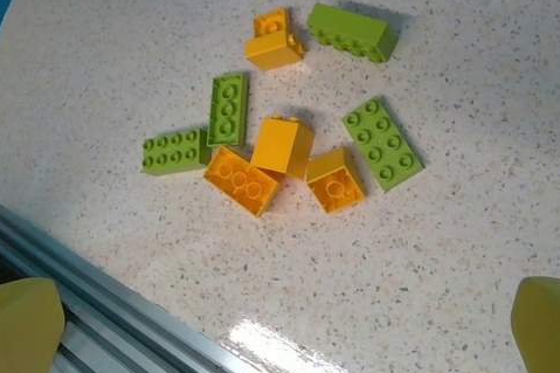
In the camera image, which way should you move to go from the orange lego seen at column 249, row 185 toward the green lego seen at column 389, row 156, right or left?
A: right B: left
A
If the image were wrongly displayed as its mirror image, which way would one look from the green lego seen at column 389, row 156 to find the small green brick seen at column 177, row 152, left or right?
A: left B: right
B
To back away from the small green brick seen at column 177, row 152, should the gripper move toward the left or right side of the image?
A: left B: right
B
